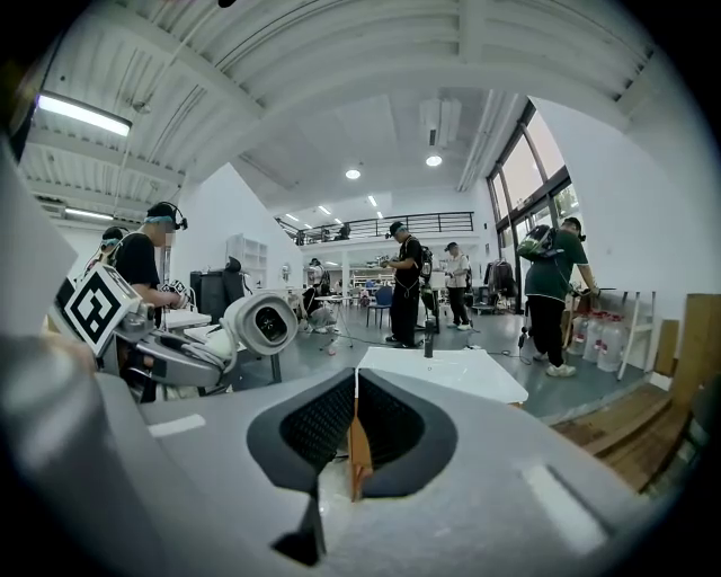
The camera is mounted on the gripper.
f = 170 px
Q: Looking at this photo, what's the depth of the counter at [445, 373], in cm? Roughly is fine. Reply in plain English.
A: The depth of the counter at [445, 373] is 59 cm.
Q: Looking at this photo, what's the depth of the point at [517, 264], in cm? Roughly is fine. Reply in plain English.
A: The depth of the point at [517, 264] is 331 cm.
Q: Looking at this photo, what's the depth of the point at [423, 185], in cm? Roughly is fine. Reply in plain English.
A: The depth of the point at [423, 185] is 602 cm.
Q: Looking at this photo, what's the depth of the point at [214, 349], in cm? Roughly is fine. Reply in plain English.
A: The depth of the point at [214, 349] is 16 cm.
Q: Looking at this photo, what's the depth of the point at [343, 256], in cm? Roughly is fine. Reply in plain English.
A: The depth of the point at [343, 256] is 647 cm.
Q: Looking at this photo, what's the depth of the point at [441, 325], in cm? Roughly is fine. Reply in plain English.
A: The depth of the point at [441, 325] is 304 cm.
